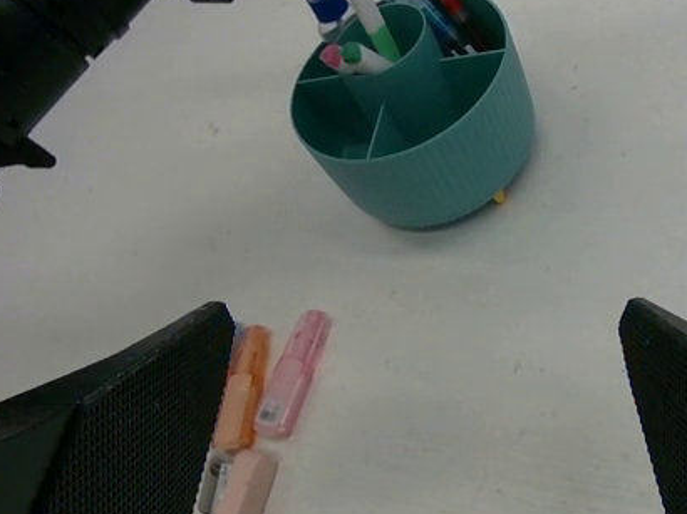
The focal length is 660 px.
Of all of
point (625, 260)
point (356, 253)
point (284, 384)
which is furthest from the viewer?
point (356, 253)

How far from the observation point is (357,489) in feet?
1.247

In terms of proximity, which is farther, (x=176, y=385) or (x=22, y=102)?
(x=22, y=102)

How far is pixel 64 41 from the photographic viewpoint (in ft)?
0.928

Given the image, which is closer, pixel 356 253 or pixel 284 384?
pixel 284 384

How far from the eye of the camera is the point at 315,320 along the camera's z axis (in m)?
0.445

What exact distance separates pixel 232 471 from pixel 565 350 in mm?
204

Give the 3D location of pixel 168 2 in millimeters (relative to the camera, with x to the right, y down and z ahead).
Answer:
(-208, -305, 805)

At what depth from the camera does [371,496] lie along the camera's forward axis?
14.74 inches

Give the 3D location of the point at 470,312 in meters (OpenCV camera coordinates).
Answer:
(0.078, 0.034, 0.403)

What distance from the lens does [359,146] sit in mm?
462

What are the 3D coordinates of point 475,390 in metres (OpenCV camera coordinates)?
(0.076, 0.077, 0.376)

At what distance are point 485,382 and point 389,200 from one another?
4.84 inches

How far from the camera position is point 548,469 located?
0.335 meters

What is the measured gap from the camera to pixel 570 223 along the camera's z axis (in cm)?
40.0

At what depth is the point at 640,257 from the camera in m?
0.366

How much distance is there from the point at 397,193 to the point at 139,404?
30.0cm

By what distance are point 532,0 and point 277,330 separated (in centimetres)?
33.3

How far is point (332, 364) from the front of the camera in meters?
0.432

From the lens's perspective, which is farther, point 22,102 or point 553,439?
point 553,439

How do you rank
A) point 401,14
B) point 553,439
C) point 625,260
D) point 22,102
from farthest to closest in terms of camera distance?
1. point 401,14
2. point 625,260
3. point 553,439
4. point 22,102

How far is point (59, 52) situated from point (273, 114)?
1.056 feet

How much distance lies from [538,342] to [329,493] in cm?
14.8
